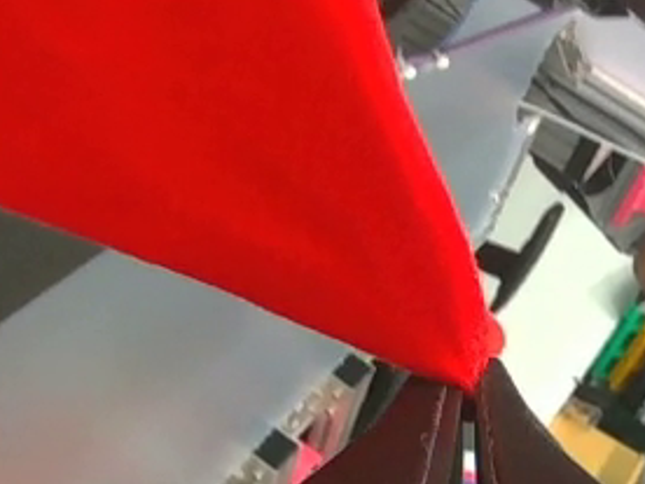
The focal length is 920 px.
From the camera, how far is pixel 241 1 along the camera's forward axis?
0.448ft

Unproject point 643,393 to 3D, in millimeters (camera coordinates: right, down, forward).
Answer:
(1088, 517, 2982)

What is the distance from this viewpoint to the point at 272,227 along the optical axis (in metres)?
0.139

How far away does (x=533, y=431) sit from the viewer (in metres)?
0.100

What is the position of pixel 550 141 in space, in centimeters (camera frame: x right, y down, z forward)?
(29.7, -13.1, 116.9)

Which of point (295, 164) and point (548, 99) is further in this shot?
point (548, 99)

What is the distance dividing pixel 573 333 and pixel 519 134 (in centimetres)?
222.4

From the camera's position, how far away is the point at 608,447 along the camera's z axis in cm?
290.3

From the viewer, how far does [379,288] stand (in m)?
0.133

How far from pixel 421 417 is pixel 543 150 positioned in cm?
112.5

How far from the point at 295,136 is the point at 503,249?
1563mm

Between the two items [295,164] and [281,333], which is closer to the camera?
[295,164]

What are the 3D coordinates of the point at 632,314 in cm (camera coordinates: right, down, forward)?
(105.2, 24.7, 300.2)

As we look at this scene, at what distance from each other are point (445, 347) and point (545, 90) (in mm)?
745

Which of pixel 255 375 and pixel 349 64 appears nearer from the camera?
pixel 349 64

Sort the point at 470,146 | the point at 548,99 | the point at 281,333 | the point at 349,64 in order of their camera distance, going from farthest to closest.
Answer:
the point at 548,99
the point at 470,146
the point at 281,333
the point at 349,64

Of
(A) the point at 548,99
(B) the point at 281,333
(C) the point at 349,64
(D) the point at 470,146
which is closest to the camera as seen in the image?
(C) the point at 349,64

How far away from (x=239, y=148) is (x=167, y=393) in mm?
425

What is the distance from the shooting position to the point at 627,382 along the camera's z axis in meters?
3.027

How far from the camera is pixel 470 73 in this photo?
0.656 m

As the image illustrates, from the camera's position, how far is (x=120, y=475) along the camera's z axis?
55.7cm

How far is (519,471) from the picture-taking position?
0.089 metres

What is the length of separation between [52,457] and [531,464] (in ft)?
1.364
